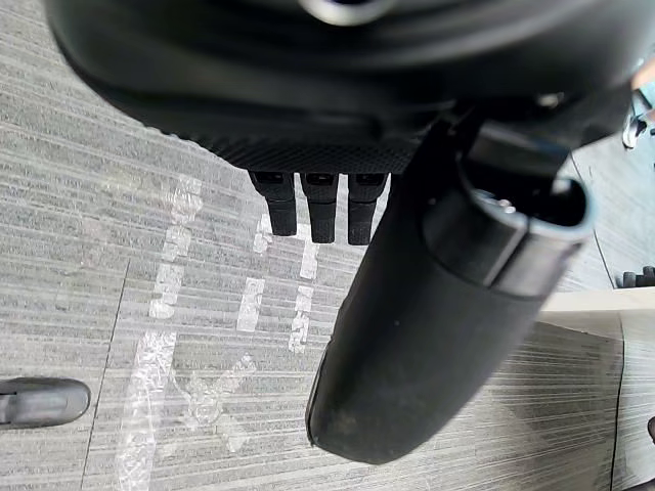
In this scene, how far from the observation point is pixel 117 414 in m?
0.500

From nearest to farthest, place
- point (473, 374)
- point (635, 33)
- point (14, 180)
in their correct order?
point (635, 33)
point (473, 374)
point (14, 180)

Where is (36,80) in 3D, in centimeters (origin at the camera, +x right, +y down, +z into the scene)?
(-50.3, -29.3, 48.2)

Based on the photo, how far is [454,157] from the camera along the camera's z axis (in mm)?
47

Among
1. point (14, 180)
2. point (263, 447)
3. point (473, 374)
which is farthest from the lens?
point (263, 447)

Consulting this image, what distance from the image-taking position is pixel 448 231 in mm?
48

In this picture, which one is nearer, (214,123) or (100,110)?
(214,123)

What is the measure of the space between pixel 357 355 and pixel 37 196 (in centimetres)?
64.1

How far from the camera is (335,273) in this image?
770mm

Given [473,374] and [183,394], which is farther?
[183,394]

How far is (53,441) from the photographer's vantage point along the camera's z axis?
450 millimetres

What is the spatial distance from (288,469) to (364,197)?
0.713 meters

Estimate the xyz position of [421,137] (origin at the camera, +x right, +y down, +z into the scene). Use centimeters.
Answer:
(1.3, -2.1, 5.3)

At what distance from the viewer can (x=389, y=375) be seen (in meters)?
0.064

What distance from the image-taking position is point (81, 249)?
495mm

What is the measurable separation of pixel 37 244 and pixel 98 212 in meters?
0.097

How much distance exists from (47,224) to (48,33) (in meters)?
0.334

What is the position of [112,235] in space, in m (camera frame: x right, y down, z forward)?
(-0.397, -0.041, 0.521)

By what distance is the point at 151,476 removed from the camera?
0.516 metres

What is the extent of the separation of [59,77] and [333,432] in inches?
28.63

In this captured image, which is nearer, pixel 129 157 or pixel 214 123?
pixel 214 123

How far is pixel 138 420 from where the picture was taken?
51.6 centimetres

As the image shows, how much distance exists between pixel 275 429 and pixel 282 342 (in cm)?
17.8
